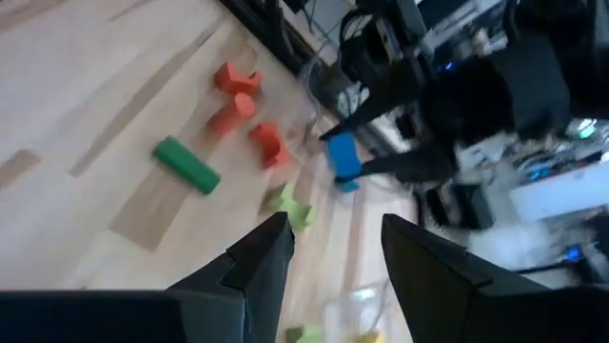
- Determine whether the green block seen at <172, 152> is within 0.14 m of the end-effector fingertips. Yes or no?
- No
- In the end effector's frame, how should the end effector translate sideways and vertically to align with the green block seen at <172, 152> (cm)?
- Left 15.6 cm / down 3.8 cm
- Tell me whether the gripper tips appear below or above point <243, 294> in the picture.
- Above
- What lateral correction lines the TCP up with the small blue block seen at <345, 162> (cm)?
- Right 1.3 cm
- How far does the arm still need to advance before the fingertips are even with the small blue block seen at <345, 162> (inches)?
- 3.8 in
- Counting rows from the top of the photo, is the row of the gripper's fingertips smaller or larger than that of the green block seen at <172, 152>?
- Larger
